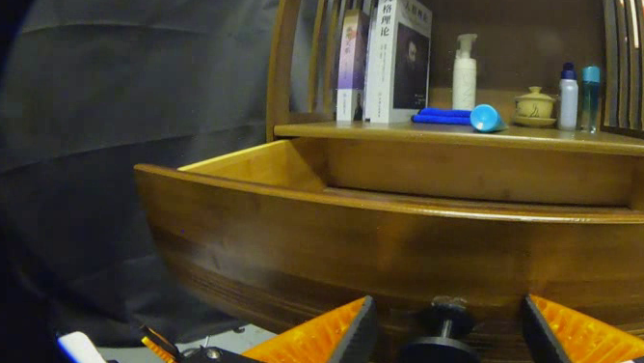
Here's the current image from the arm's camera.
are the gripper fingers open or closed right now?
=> Open, with a wide gap between the two orange fingers.
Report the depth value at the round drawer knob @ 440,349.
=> 110 mm
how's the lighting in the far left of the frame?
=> very dark, shadowed
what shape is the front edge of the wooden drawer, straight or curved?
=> It looks curved, bowing across the frame.
